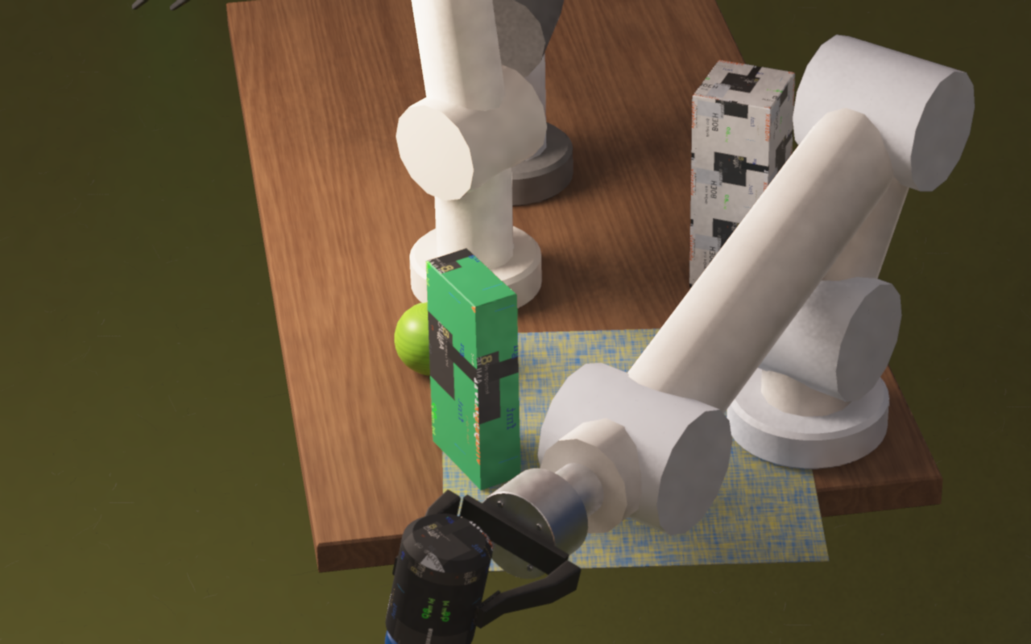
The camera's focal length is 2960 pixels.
Checking: how far is the box at column 474, row 368 from my camera right now? Tell me briefly. Answer: 2.30m.
What is the longest measurement of the box at column 474, row 368? Tell me briefly. Answer: 0.19m.
